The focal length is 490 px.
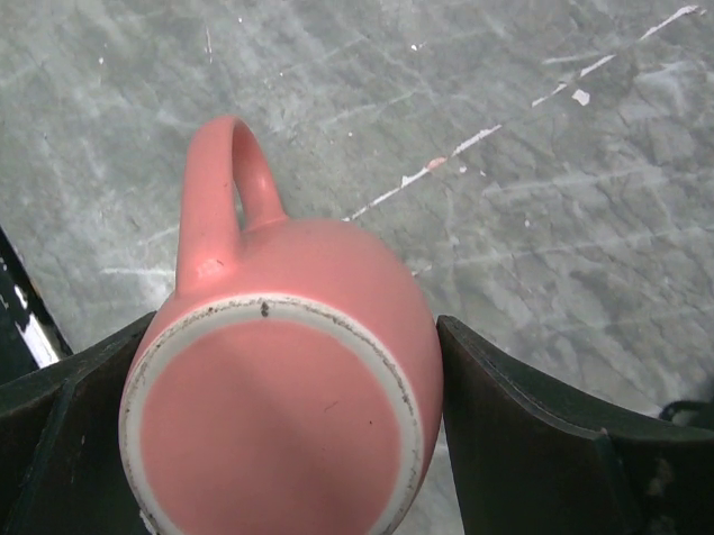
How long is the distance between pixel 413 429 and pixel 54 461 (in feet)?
0.205

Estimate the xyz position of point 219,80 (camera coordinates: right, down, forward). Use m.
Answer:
(-0.063, -0.085, 0.217)

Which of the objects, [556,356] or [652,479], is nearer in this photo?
[652,479]

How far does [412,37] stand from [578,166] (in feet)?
0.305

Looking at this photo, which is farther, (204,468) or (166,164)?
(166,164)

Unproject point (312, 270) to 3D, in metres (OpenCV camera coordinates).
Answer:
(-0.009, 0.001, 0.095)

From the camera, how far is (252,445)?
0.087 metres

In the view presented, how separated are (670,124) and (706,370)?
0.107 m

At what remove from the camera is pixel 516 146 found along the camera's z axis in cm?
21.9

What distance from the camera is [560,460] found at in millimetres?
72

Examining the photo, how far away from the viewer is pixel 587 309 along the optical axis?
0.218 m

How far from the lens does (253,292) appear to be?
85 mm

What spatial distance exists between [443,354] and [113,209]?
0.165 m

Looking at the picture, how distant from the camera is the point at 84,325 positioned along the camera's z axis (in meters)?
0.214

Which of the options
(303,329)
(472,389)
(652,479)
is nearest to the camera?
(652,479)

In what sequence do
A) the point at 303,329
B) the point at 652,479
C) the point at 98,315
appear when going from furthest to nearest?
the point at 98,315 → the point at 303,329 → the point at 652,479

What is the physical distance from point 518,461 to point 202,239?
0.234ft

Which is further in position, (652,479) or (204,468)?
(204,468)

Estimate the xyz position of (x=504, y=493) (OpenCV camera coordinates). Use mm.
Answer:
(27, 42, 93)

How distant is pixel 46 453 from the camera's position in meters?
0.077

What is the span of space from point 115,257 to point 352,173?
0.376 feet

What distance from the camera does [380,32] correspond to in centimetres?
21.9

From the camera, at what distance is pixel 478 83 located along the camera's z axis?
219 millimetres
